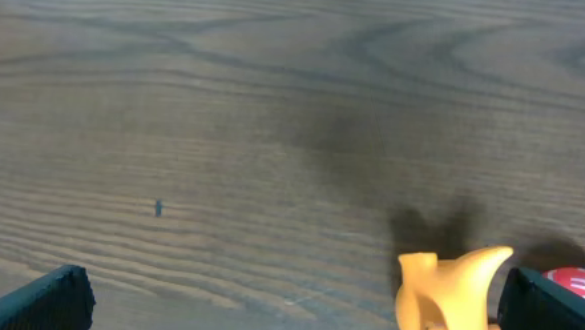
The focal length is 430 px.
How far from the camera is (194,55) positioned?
443 mm

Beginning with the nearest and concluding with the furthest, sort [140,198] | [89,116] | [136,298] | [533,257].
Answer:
[533,257] → [136,298] → [140,198] → [89,116]

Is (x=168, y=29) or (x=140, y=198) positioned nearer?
(x=140, y=198)

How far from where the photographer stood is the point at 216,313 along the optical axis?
35.7 centimetres

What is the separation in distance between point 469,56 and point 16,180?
456 millimetres

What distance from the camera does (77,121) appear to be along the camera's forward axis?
17.15 inches

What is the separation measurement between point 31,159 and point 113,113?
9.4cm

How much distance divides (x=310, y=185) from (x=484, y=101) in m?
0.17

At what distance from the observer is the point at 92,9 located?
1.585 feet

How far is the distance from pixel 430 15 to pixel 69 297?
415 mm

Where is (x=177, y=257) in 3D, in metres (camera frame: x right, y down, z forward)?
(-0.099, 0.079, 0.376)

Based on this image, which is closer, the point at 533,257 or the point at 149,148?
the point at 533,257

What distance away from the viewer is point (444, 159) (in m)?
0.37

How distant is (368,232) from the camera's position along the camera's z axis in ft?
1.19

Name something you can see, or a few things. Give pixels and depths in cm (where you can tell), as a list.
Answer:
- red ball [584, 289]
- yellow toy [452, 305]: 27.8 cm

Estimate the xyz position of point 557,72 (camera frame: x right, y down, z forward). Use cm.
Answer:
(23.8, -8.3, 38.3)

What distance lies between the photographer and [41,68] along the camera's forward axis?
1.527 feet

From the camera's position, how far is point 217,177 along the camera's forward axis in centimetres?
39.5
